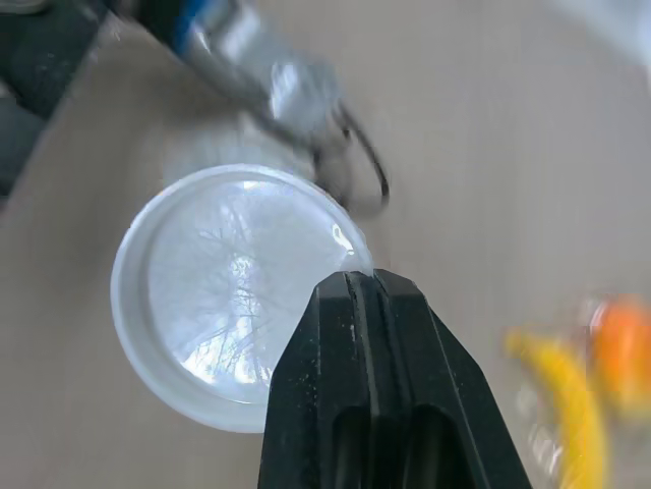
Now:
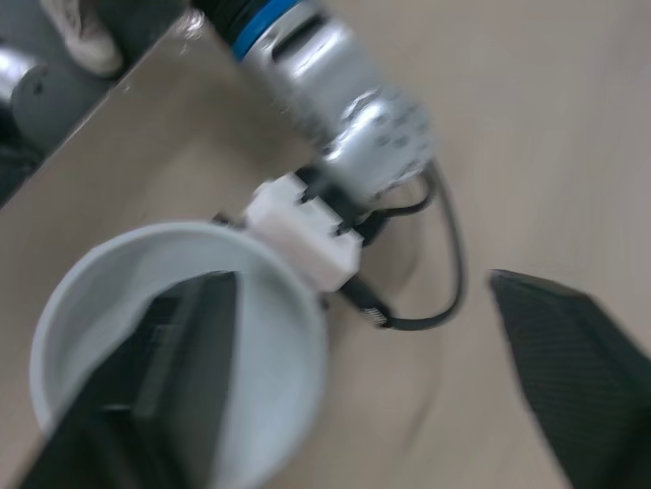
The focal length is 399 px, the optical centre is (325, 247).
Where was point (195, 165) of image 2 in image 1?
[159, 144]
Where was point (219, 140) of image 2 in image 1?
[172, 121]
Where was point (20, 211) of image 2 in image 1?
[24, 206]
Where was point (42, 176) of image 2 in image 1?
[33, 176]
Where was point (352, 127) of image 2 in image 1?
[282, 78]
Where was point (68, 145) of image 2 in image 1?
[47, 146]
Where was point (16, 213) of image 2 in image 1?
[21, 208]
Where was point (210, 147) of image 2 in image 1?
[166, 128]
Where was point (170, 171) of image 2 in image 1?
[139, 153]
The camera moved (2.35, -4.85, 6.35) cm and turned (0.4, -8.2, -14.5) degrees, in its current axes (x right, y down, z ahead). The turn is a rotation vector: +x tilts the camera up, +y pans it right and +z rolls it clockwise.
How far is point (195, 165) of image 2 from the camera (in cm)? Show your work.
Same point in image 1: (159, 144)
Lens distortion: small
Without the rotation = (159, 144) rotated by (-0.4, 8.2, 14.5) degrees = (251, 122)
Shift in x = 251 − 195 = 56 px
Pixels from centre = 251 − 325 = -74 px
Depth = (focal length × move right − pixels from centre × move ahead) / shift = (399 × 2.35 − (-74) × 6.35) / 56 = (937.65 − (-469.9)) / 56 = 1407.55 / 56 = 25.1 cm
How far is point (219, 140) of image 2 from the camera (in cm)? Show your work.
Same point in image 1: (172, 121)
Lens distortion: small
Without the rotation = (172, 121) rotated by (-0.4, 8.2, 14.5) degrees = (268, 103)
Shift in x = 268 − 219 = 49 px
Pixels from centre = 268 − 325 = -57 px
Depth = (focal length × move right − pixels from centre × move ahead) / shift = (399 × 2.35 − (-57) × 6.35) / 49 = (937.65 − (-361.95)) / 49 = 1299.6 / 49 = 26.5 cm
